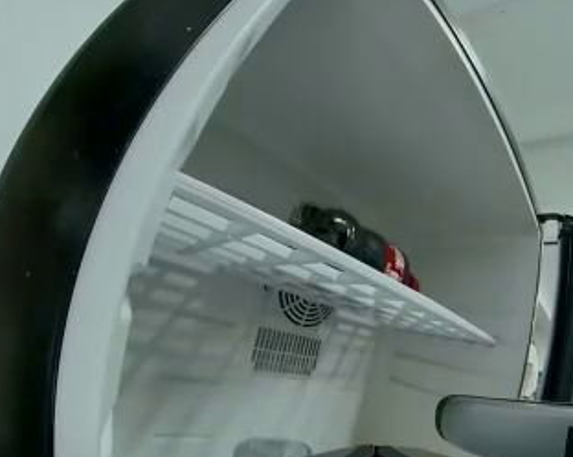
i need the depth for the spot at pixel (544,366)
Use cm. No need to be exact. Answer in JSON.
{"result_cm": 19}
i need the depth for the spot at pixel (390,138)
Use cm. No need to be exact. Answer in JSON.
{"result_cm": 25}
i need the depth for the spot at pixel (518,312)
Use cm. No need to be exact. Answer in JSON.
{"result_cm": 24}
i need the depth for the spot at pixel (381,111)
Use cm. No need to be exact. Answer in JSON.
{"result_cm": 23}
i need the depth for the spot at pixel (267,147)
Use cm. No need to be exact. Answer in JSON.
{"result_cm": 31}
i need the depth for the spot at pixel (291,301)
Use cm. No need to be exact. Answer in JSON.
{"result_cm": 30}
